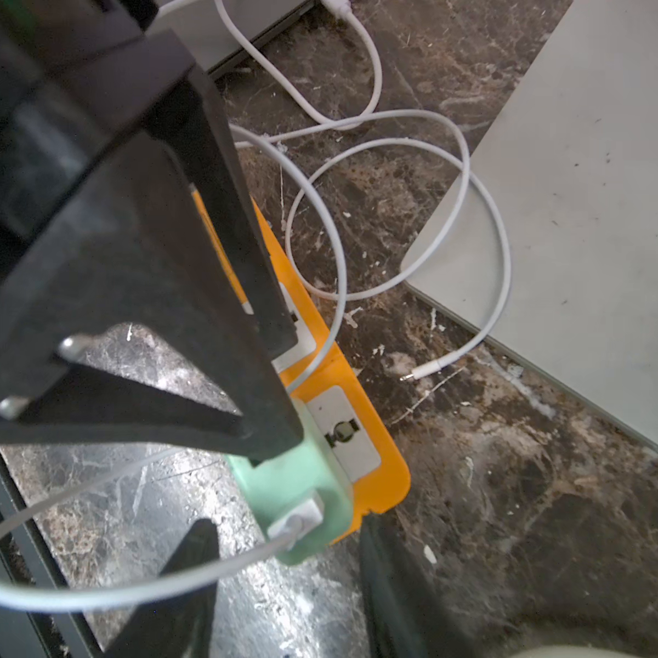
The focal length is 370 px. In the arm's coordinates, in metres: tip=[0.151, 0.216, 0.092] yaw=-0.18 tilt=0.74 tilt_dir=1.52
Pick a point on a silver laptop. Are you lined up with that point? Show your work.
Silver laptop: pixel (646, 199)
Spot straight below the gripper: (290, 536)
Error right in the image ~ 0.156 m
Error up in the image ~ 0.122 m
Image right, in the arm's axes = (cos(yaw), sin(yaw)) = (cos(-0.18), sin(-0.18)) = (0.984, -0.179)
Image up, in the arm's axes = (-sin(yaw), cos(yaw)) = (0.179, 0.984)
Move = error right * image right + error up * image up = 0.156 * (0.984, -0.179) + 0.122 * (0.179, 0.984) = (0.175, 0.092) m
Goal = tip + move = (0.151, 0.216) + (0.175, 0.092) = (0.326, 0.308) m
Length of the move = sqrt(0.175**2 + 0.092**2) = 0.198 m
Lined up (within 0.02 m)? 0.198 >= 0.02, so no
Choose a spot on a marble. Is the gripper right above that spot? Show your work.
Marble: pixel (503, 456)
Spot straight below the gripper: (290, 536)
Error right in the image ~ 0.087 m
Error up in the image ~ 0.016 m
Image right, in the arm's axes = (cos(yaw), sin(yaw)) = (cos(-0.18), sin(-0.18)) = (0.984, -0.179)
Image up, in the arm's axes = (-sin(yaw), cos(yaw)) = (0.179, 0.984)
Move = error right * image right + error up * image up = 0.087 * (0.984, -0.179) + 0.016 * (0.179, 0.984) = (0.088, 0.000) m
Goal = tip + move = (0.151, 0.216) + (0.088, 0.000) = (0.239, 0.216) m
Length of the move = sqrt(0.088**2 + 0.000**2) = 0.088 m
Lined up (within 0.02 m)? 0.088 >= 0.02, so no
